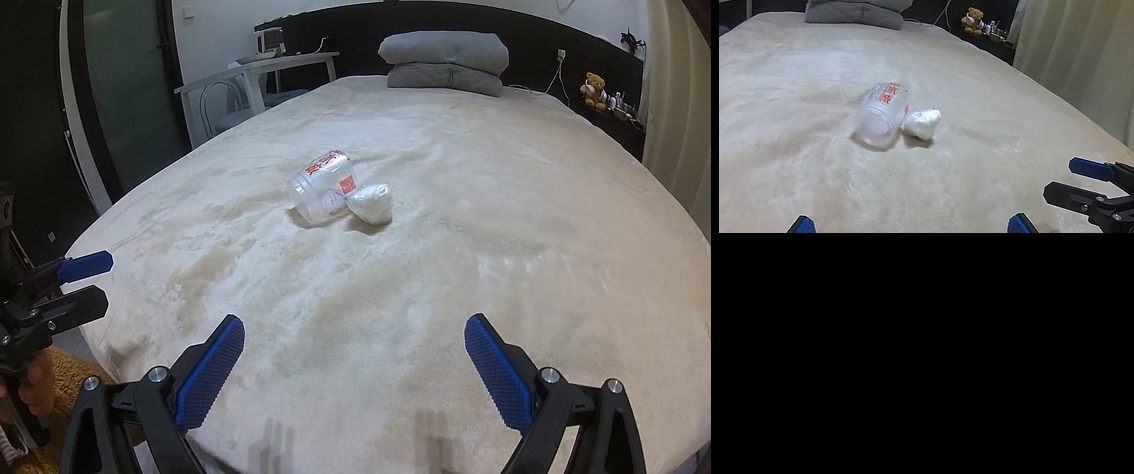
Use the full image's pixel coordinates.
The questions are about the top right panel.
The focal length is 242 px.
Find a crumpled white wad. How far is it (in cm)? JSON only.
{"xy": [922, 123], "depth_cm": 35.0}
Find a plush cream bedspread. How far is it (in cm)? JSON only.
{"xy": [794, 133], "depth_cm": 29.9}
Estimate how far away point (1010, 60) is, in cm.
204.1
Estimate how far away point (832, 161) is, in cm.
28.7
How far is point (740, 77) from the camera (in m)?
0.413
